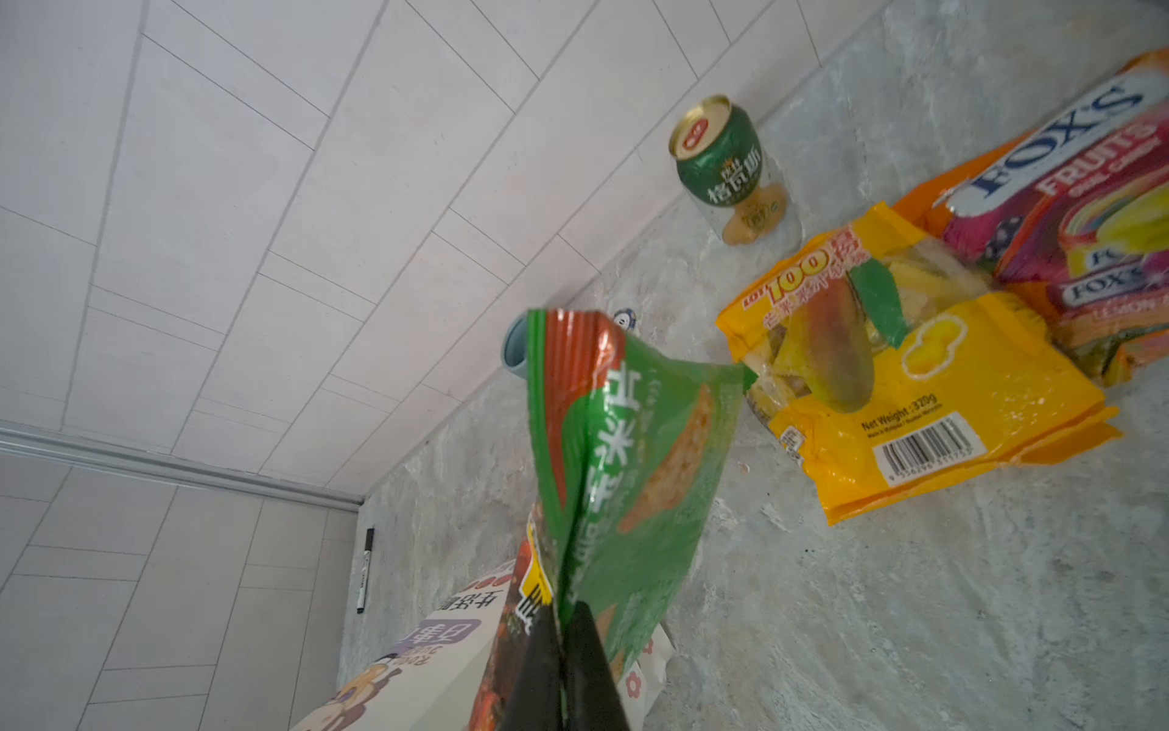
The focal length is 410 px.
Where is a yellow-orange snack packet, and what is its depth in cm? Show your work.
Position in the image: (915, 387)
Endpoints: (822, 234), (978, 474)
Apparent span = sqrt((978 - 822)**2 + (474 - 234)**2) = 286 px
Physical span ~ 16.8 cm
Distance = focal length * physical span / apparent span = 410 * 16.8 / 286 = 24.1 cm
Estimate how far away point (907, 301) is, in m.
0.24
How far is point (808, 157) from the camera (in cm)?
38.4
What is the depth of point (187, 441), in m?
0.71
